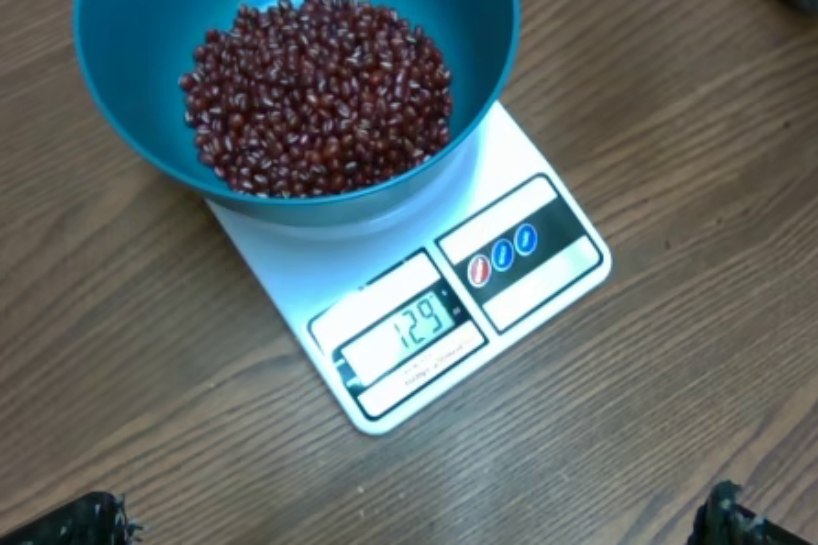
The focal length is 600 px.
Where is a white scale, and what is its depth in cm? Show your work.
Position in the image: (409, 290)
Opposite edges: (290, 325), (542, 157)
Apparent span = √((542 - 290)² + (325 - 157)²) = 303 px
Actual span ≈ 15.1 cm
Distance from the camera = focal length · actual span / apparent span = 600 · 15.1 / 303 = 29.9 cm
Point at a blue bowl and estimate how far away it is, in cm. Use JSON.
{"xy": [142, 22], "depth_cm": 24.8}
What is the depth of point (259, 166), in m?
0.260
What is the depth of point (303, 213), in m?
0.218
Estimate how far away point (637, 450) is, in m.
0.290
